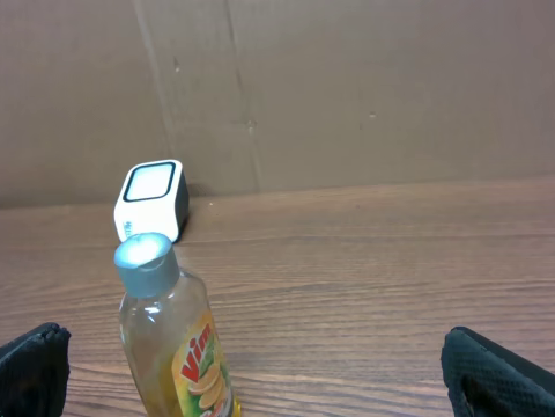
<question>The point at (83,313) is how far from the camera?</question>
<answer>0.418m</answer>
<question>Quick check: how far is the point at (138,243) from the point at (83,313)?</question>
<answer>0.277m</answer>
<question>Quick one: the point at (465,207) nearer the lens than the point at (540,374)? True or false?</question>
<answer>false</answer>
